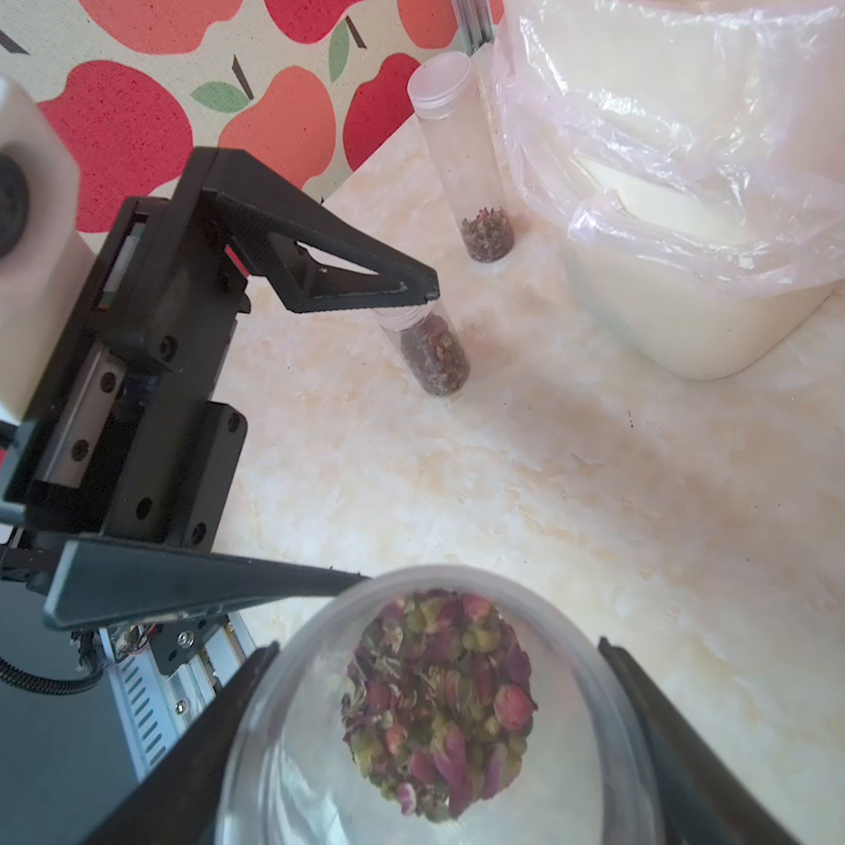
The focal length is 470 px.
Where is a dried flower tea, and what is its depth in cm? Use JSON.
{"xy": [489, 236], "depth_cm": 49.1}
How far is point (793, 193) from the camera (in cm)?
17.9
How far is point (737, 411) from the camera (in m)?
0.363
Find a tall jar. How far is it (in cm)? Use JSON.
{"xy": [442, 86], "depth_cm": 37.6}
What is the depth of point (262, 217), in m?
0.137
